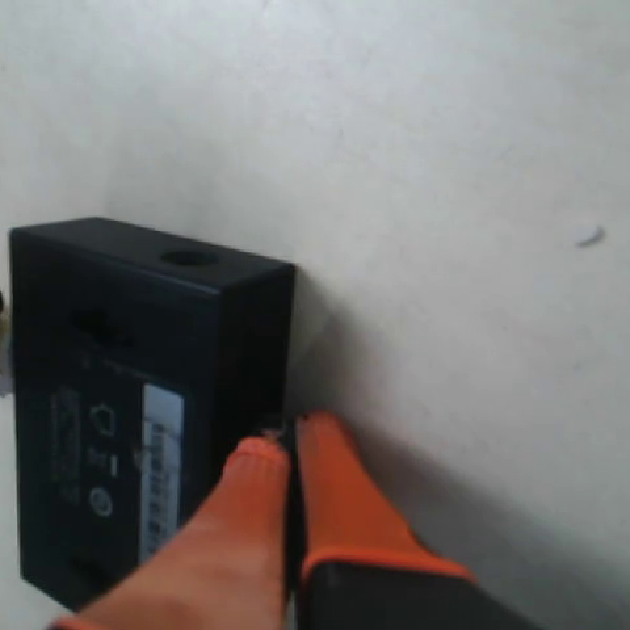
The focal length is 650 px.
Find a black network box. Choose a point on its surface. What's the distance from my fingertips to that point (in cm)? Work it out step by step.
Where the fingertips would meet: at (297, 461), depth ≈ 12.0 cm
Black network box: at (151, 334), depth ≈ 10.5 cm
Ahead = object depth − fingertip depth = 10.5 − 12.0 = -1.5 cm
Right of the fingertips ≈ -2.3 cm
Down from the fingertips ≈ -2.5 cm
Distance = √(ahead² + right² + down²) = √((-1.5)² + (-2.3)² + (-2.5)²) = 3.7 cm
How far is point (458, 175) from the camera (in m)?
0.097
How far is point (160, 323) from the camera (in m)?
0.103
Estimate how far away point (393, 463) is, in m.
0.115
